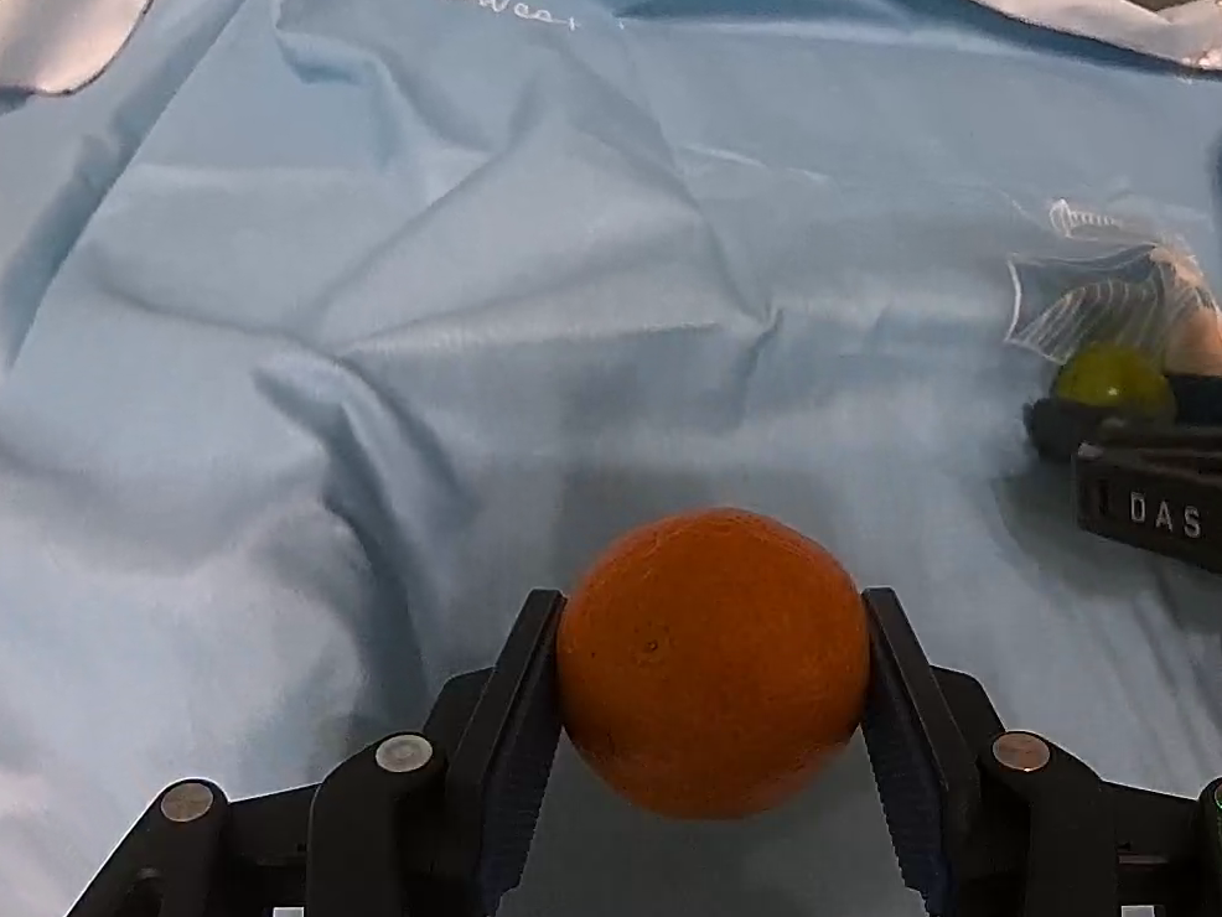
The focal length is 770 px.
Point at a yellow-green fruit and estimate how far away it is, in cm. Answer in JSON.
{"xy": [1109, 376], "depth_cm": 21.9}
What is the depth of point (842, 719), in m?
0.094
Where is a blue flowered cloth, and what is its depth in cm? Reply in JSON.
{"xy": [298, 438], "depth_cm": 14.2}
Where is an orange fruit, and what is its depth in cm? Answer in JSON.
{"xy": [710, 649], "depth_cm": 9.1}
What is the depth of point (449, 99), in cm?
27.8
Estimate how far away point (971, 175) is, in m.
0.325
